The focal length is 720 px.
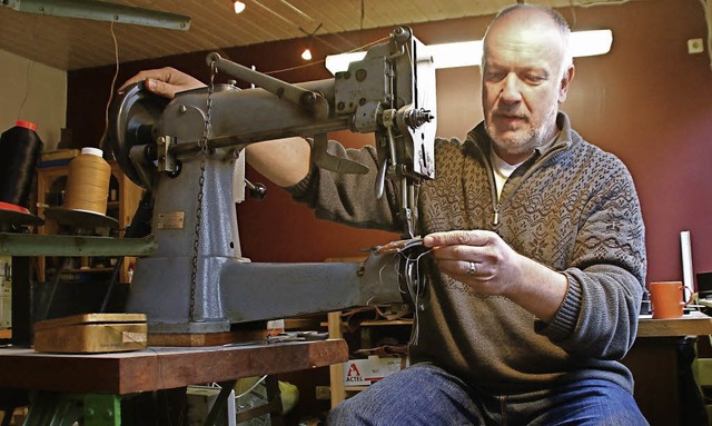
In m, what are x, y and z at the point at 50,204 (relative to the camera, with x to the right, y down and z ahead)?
(-2.20, -0.06, 5.20)

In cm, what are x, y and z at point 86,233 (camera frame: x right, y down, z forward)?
(-66, 5, 175)

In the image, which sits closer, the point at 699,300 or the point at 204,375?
the point at 204,375

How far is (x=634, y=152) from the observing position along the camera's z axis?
15.0ft

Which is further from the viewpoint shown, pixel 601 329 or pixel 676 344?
pixel 676 344

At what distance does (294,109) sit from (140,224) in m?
0.44

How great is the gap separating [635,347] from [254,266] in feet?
5.49

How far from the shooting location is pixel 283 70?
539 cm

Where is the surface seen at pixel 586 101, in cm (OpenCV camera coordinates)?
(150, -72, 467)

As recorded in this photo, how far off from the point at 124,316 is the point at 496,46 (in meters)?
1.01

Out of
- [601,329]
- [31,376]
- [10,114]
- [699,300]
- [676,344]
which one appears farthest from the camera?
[10,114]

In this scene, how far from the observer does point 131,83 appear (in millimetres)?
1489

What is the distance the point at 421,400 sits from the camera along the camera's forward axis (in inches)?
54.5

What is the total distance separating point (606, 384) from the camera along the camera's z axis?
136 cm

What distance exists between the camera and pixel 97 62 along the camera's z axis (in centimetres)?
604

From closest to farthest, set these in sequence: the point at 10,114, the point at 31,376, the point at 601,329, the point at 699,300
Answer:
the point at 31,376, the point at 601,329, the point at 699,300, the point at 10,114

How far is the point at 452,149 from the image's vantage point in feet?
5.77

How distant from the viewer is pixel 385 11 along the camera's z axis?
4867 mm

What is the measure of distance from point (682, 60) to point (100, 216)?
4084mm

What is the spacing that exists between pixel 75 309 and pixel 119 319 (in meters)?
0.40

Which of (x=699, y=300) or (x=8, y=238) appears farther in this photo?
(x=699, y=300)

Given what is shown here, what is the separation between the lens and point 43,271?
5547mm

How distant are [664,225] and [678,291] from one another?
231 cm
